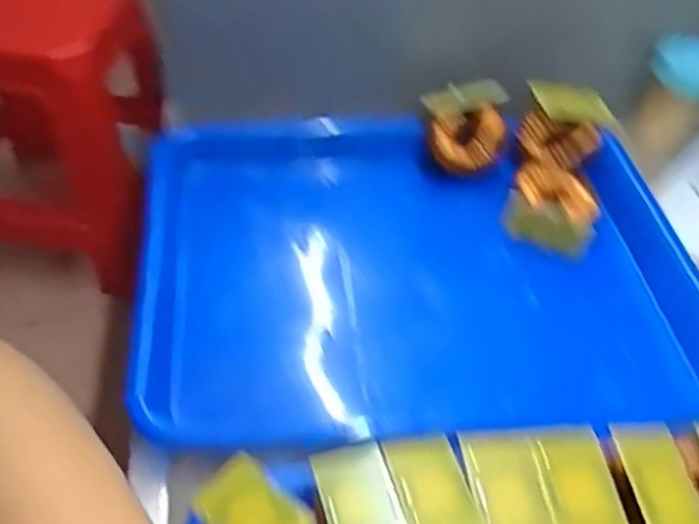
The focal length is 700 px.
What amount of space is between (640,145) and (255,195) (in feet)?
0.996

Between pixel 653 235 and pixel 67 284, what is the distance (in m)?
1.125

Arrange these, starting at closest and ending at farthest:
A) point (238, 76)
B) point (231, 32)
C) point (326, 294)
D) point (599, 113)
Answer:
point (326, 294) → point (599, 113) → point (231, 32) → point (238, 76)

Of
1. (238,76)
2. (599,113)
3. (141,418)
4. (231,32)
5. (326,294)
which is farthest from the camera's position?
(238,76)

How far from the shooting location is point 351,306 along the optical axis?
1.390 ft

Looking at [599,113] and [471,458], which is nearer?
[471,458]

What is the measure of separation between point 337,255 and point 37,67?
2.403 ft

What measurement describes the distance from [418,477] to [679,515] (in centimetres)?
10.6

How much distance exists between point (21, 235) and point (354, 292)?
1.009 metres

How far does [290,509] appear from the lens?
0.272 m

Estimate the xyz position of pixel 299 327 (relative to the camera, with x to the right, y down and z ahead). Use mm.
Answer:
(-30, 39, 413)

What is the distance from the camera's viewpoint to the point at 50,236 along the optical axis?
1241 millimetres

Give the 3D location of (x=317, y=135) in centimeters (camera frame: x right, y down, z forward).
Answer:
(-2.3, -9.0, 49.4)

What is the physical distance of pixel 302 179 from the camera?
48.7 cm

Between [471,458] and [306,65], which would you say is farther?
[306,65]

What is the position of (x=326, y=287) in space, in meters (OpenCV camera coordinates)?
(-0.014, 0.016, 0.431)

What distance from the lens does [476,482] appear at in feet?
0.935

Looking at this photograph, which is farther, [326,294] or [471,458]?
[326,294]

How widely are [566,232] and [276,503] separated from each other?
265 mm

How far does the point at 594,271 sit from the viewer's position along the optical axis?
1.509ft

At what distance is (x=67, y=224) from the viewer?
123.8 centimetres

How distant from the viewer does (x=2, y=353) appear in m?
0.271

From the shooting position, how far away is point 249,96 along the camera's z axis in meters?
0.635
